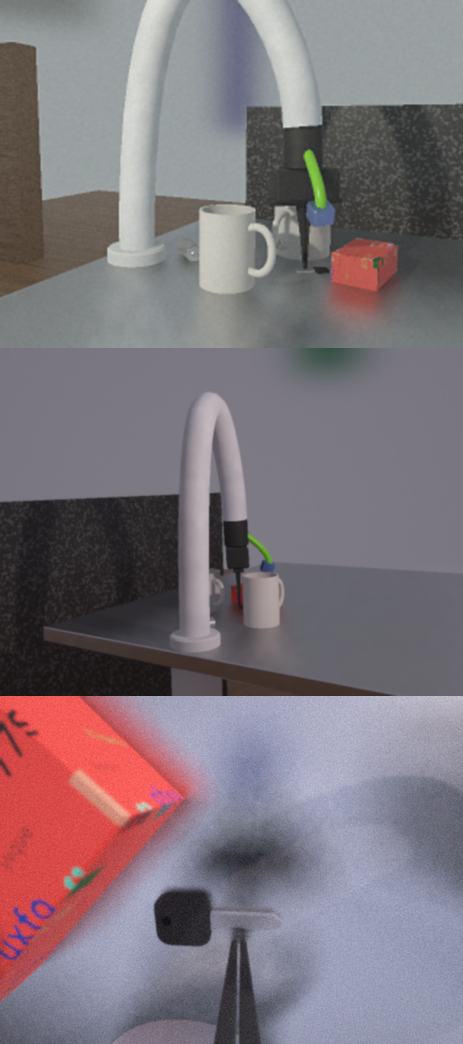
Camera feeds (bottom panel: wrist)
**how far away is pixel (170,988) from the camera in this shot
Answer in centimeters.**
10.9 cm.

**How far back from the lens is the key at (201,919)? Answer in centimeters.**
9.3 cm.

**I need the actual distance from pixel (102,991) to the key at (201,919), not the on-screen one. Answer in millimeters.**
61 mm.

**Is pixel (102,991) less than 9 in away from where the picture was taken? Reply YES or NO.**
YES.

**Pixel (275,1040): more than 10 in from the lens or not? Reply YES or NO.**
NO.

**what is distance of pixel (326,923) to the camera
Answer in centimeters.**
9.3 cm.

